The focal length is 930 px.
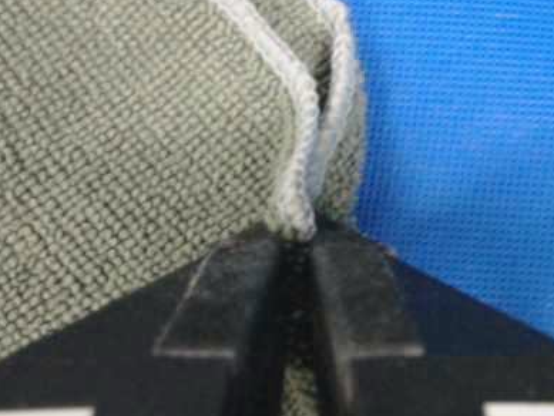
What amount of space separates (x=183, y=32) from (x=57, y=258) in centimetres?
4.7

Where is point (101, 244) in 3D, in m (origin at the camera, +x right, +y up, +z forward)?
(-0.031, -0.006, 0.166)

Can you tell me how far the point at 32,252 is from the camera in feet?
0.54

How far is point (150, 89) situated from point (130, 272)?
34mm

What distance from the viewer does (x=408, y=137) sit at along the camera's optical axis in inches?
6.46

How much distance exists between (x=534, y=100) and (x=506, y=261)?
0.03m

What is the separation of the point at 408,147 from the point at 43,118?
66 mm

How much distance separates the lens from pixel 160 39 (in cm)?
17.1

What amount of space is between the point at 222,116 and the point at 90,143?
2.4 cm

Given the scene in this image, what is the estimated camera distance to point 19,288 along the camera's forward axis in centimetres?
16.5

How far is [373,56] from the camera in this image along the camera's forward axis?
165 mm

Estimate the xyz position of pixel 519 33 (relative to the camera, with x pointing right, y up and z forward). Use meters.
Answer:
(0.044, 0.031, 0.166)

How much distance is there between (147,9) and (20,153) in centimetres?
3.5

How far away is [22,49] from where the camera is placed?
17.0 cm

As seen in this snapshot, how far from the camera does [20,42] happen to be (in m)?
0.17

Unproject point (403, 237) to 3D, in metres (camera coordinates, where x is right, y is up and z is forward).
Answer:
(0.023, -0.005, 0.167)

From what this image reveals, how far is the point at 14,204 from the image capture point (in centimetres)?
16.6

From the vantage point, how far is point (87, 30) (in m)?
0.17
